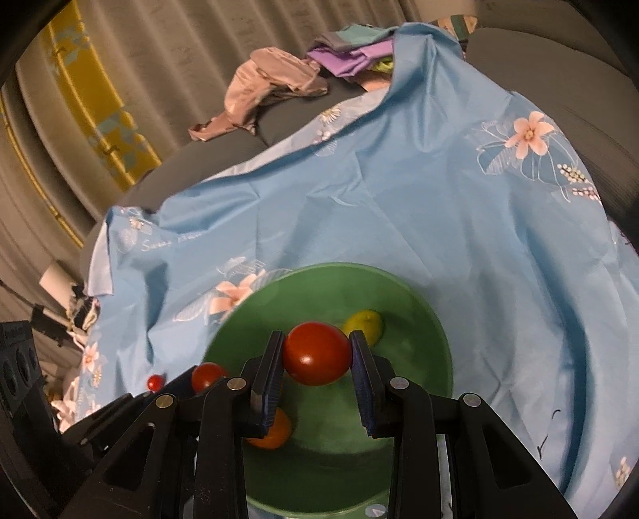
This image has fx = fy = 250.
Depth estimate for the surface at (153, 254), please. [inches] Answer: Maybe 20.6 inches.
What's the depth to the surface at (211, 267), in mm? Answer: 430 millimetres, roughly.
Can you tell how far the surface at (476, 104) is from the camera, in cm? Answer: Maybe 33.8 centimetres.
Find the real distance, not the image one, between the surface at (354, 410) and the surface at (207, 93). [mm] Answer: I get 1052 millimetres.
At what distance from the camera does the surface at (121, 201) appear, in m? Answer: It's 0.524 metres away.
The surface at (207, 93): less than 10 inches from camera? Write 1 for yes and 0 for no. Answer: 0
